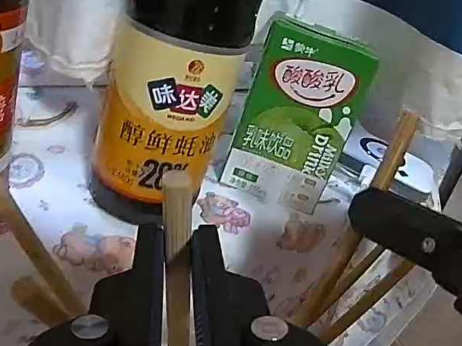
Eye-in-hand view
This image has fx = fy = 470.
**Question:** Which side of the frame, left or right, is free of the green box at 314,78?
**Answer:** left

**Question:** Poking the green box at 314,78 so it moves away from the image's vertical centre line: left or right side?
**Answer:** left

